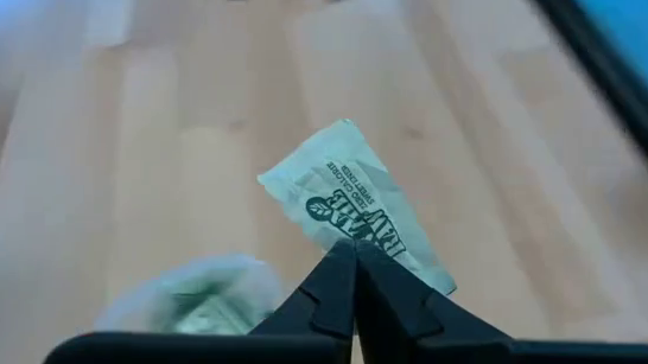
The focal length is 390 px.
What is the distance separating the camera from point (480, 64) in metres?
0.277

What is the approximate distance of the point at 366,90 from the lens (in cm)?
27.5

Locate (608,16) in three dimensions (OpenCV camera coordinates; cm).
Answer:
(20.0, -11.7, 28.2)

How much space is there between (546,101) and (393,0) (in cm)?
14.4

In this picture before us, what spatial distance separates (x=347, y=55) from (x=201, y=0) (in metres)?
0.156

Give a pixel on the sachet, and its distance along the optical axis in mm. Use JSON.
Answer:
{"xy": [356, 202], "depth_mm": 113}

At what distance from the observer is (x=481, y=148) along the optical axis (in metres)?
0.243

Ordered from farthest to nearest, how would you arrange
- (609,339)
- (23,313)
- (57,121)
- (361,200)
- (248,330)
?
(57,121) → (23,313) → (609,339) → (248,330) → (361,200)

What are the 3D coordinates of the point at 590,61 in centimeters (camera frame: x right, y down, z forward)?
(17.9, -8.1, 26.7)

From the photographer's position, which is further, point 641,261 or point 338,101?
point 338,101

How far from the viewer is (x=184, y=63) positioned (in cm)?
30.8

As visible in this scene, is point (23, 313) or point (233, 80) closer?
point (23, 313)

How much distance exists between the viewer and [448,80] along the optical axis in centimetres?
27.2

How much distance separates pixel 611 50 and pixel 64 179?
0.387 m

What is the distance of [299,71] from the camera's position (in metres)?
0.291

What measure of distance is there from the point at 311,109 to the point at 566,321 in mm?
193

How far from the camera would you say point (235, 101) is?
28.3 cm

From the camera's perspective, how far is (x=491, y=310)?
19.6 cm
